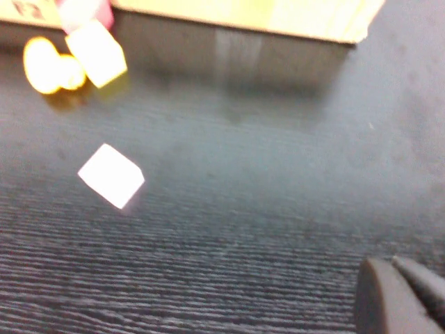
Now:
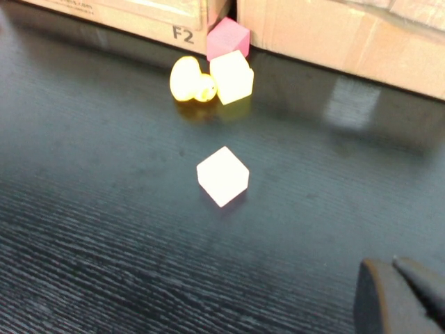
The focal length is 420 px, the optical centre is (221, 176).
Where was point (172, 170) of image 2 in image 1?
[56, 178]
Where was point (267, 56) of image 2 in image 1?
[134, 17]
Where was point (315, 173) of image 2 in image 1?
[211, 148]
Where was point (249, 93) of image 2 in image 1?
[124, 69]
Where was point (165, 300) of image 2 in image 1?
[80, 323]
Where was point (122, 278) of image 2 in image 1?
[28, 312]
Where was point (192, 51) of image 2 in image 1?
[45, 26]
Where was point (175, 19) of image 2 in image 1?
out of view
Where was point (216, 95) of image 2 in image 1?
[87, 79]
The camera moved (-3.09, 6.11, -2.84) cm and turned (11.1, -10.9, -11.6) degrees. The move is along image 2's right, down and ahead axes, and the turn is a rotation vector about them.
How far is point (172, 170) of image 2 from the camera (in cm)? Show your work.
Match in image 1: (56, 178)
Lens distortion: small
Corrected for the turn = (56, 178) rotated by (-11.1, 10.9, 11.6) degrees = (136, 233)
Shift in y = 233 − 170 = 63 px
Pixels from centre = 233 − 176 = 57 px
Depth = (focal length × move down − pixels from centre × move ahead) ÷ shift = (420 × 6.11 − 57 × (-2.84)) ÷ 63 = (2566.2 − (-161.88)) ÷ 63 = 2728.08 ÷ 63 = 43.3 cm
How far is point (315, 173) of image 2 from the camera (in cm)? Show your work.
Match in image 1: (211, 148)
Lens distortion: small
Corrected for the turn = (211, 148) rotated by (-11.1, 10.9, 11.6) degrees = (289, 236)
Shift in y = 236 − 173 = 63 px
Pixels from centre = 236 − 176 = 60 px
Depth = (focal length × move down − pixels from centre × move ahead) ÷ shift = (420 × 6.11 − 60 × (-2.84)) ÷ 63 = (2566.2 − (-170.4)) ÷ 63 = 2736.6 ÷ 63 = 43.4 cm
